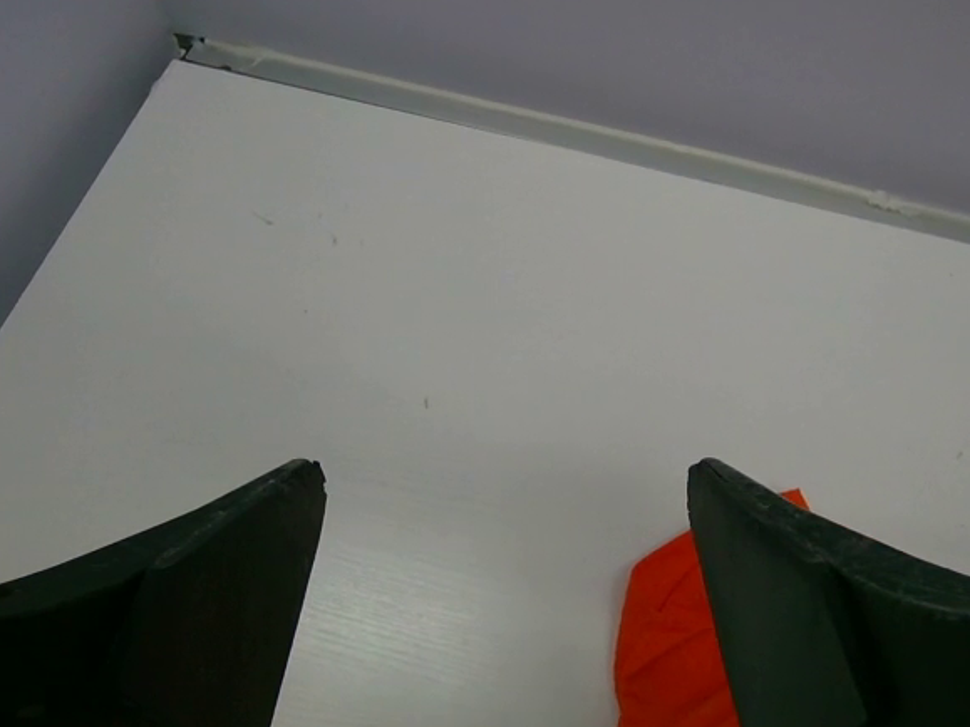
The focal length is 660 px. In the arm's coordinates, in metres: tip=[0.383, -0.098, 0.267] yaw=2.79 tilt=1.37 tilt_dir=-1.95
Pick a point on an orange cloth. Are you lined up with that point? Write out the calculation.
Orange cloth: at (679, 726)
Going straight down, the gripper lands at: (473, 630)
Gap right in the picture ≈ 0.111 m
Gap up in the picture ≈ -0.050 m
Picture right, in the arm's axes = (cos(yaw), sin(yaw)) = (cos(2.79), sin(2.79)) = (-0.939, 0.344)
Picture up, in the arm's axes = (-sin(yaw), cos(yaw)) = (-0.344, -0.939)
Move = gap right × picture right + gap up × picture up = 0.111 × (-0.939, 0.344) + (-0.050) × (-0.344, -0.939) = (-0.087, 0.085) m
Goal = tip + move = (0.383, -0.098) + (-0.087, 0.085) = (0.296, -0.013) m
Distance to move = √((-0.087)² + 0.085²) = 0.122 m
Lined up (within 0.02 m)? 0.122 ≥ 0.02, so no
